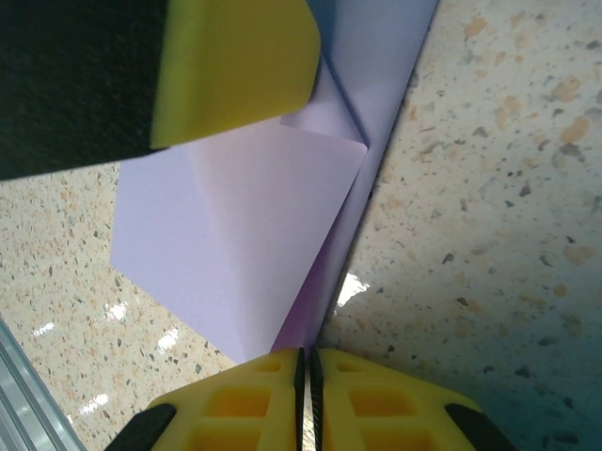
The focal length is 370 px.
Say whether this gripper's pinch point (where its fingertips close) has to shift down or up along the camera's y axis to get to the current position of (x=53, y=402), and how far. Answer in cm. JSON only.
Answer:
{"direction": "down", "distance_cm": 5.5}

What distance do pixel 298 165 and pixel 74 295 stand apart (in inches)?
5.41

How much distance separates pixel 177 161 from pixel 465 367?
0.10m

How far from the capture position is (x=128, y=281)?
0.462 ft

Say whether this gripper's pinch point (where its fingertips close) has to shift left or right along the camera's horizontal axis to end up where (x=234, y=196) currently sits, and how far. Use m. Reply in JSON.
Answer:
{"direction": "left", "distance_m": 0.020}

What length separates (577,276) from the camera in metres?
0.06

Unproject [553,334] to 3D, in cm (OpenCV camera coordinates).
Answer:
(4.6, 1.9, 6.6)

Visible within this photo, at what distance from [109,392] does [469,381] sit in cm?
14.7

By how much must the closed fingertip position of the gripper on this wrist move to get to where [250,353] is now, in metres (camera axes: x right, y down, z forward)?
(-0.016, 0.002, 0.014)

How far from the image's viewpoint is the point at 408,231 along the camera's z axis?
0.08 metres

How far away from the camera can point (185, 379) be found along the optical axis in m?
0.13

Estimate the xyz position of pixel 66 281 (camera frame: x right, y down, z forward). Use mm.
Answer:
(-110, 24, 169)

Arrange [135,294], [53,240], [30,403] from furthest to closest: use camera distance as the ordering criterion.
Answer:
1. [30,403]
2. [53,240]
3. [135,294]

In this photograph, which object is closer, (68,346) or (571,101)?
(571,101)

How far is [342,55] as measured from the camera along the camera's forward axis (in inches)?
3.15

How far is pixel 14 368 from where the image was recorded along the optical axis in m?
0.21

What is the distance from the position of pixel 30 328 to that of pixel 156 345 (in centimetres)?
11.3

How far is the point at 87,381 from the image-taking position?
16.5cm

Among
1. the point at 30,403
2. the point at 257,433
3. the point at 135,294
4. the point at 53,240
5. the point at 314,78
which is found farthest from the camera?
the point at 30,403

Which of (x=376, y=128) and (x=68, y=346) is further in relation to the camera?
(x=68, y=346)

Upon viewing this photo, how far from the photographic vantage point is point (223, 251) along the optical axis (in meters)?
0.10

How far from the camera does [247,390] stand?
7.0cm

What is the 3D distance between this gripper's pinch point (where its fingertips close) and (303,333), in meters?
0.008

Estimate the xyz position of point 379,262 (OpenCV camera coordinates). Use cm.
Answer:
(1.7, 0.8, 8.4)

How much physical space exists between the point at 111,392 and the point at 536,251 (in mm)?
165

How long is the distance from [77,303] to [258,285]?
0.11 metres

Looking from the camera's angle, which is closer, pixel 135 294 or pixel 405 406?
pixel 405 406
